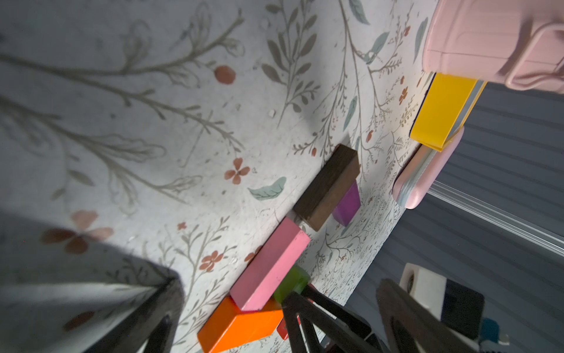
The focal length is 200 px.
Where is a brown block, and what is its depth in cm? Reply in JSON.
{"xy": [322, 196], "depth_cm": 13.8}
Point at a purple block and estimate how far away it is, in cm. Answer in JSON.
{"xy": [347, 207], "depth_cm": 18.4}
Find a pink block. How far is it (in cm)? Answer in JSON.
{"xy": [255, 286], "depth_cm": 12.7}
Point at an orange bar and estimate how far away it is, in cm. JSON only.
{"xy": [232, 329], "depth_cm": 12.5}
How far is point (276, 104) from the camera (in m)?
0.091
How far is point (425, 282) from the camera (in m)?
0.141
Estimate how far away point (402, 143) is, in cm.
27.8
